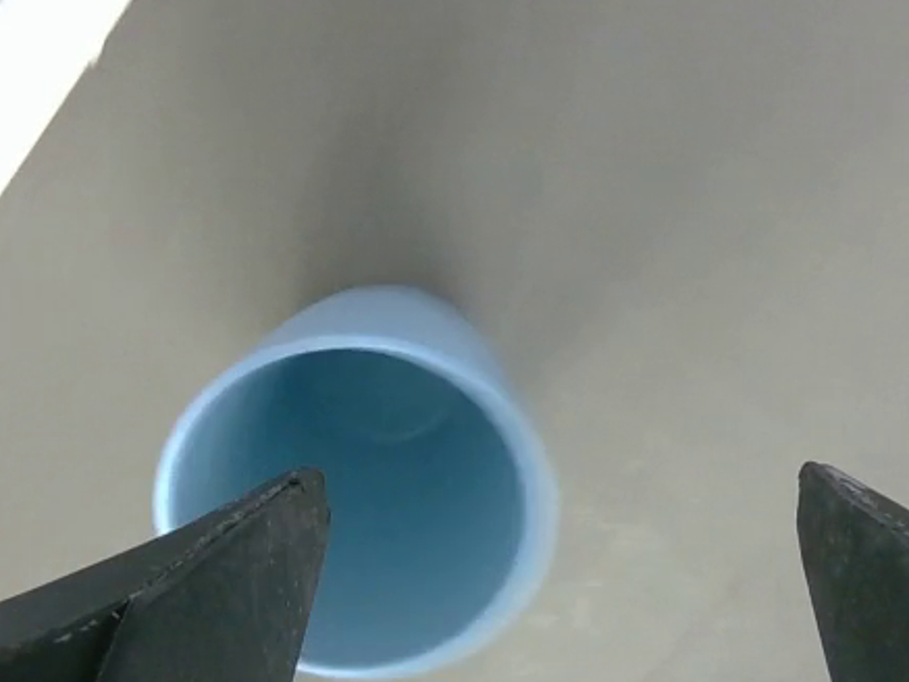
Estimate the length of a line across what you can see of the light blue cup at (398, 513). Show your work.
Actual size ~ 8.1 cm
Endpoints: (244, 359), (507, 623)
Size in pixels = sqrt((507 - 244)**2 + (623 - 359)**2) = 373 px
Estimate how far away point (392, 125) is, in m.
0.24
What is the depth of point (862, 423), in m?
0.30
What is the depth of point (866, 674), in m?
0.12
